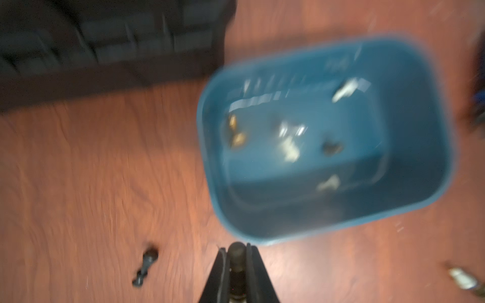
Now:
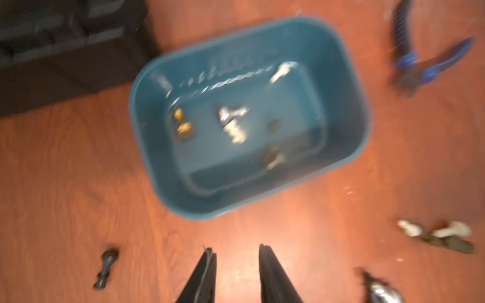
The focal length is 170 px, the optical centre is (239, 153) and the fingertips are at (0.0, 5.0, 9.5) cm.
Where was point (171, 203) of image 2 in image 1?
[221, 213]
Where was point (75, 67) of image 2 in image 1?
[143, 66]
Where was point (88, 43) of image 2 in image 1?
[174, 51]
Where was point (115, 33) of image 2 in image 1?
[204, 43]
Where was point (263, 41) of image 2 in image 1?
[338, 58]
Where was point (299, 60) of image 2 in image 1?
[369, 78]
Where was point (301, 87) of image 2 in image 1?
[366, 109]
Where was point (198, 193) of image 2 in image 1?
[241, 207]
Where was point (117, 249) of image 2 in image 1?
[157, 249]
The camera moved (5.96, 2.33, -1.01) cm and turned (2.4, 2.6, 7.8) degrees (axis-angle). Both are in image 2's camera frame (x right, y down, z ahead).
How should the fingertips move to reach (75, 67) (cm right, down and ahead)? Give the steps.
Match in image 1: (143, 66)
Lens distortion: small
Corrected for the turn = (143, 66) rotated by (-2.4, -2.6, -7.8) degrees = (124, 87)
Disparity in x = 124 − 75 = 49 px
Pixels from centre = 124 − 239 = -115 px
Depth = (focal length × move right − pixels from centre × move ahead) / disparity = (170 × 5.96 − (-115) × (-1.01)) / 49 = (1013.2 − 116.15) / 49 = 897.05 / 49 = 18.3 cm
Right of the camera ≈ -17.8 cm
Down from the camera ≈ -8.6 cm
From the fingertips = (right, down, depth) − fingertips = (-17.8, -8.6, 18.3) − (0.0, 5.0, 9.5) = (-17.8, -13.6, 8.8) cm
Between the fingers? no
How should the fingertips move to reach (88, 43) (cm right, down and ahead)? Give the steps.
Match in image 1: (174, 51)
Lens distortion: small
Corrected for the turn = (174, 51) rotated by (-2.4, -2.6, -7.8) degrees = (154, 69)
Disparity in x = 154 − 88 = 66 px
Pixels from centre = 154 − 239 = -85 px
Depth = (focal length × move right − pixels from centre × move ahead) / disparity = (170 × 5.96 − (-85) × (-1.01)) / 66 = (1013.2 − 85.85) / 66 = 927.35 / 66 = 14.1 cm
Right of the camera ≈ -12.6 cm
Down from the camera ≈ -8.6 cm
From the fingertips = (right, down, depth) − fingertips = (-12.6, -8.6, 14.1) − (0.0, 5.0, 9.5) = (-12.6, -13.6, 4.6) cm
Between the fingers? no
